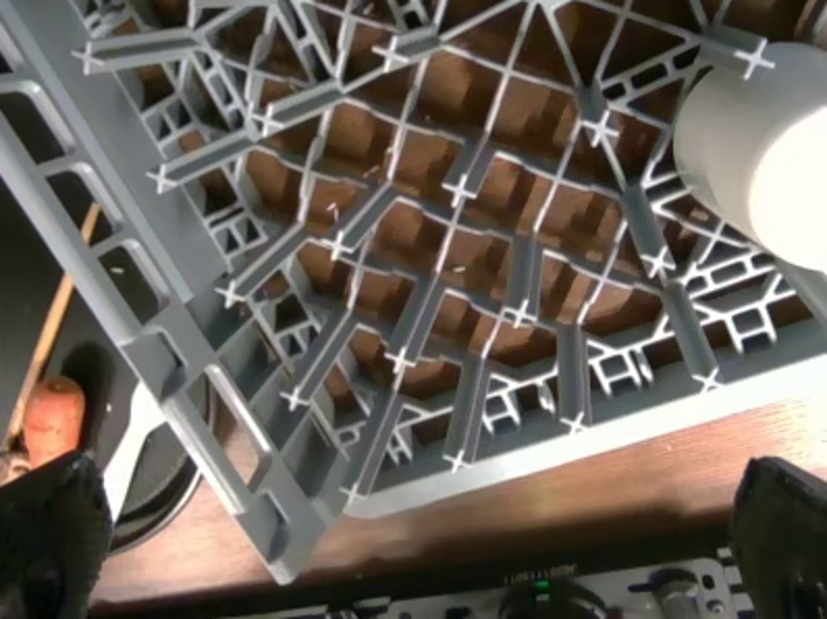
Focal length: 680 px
Question: Suppose the gripper extends 2.6 inches forward. Do the fingertips end up short of the point level with the cream cup? Answer in JSON.
Answer: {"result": true}

Question: Which way should the gripper move sideways to line up with the cream cup, left or right? Answer in JSON.
Answer: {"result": "right"}

Question: what vertical direction in the picture gets the gripper away from the cream cup, down or up? Answer in JSON.
Answer: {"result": "down"}

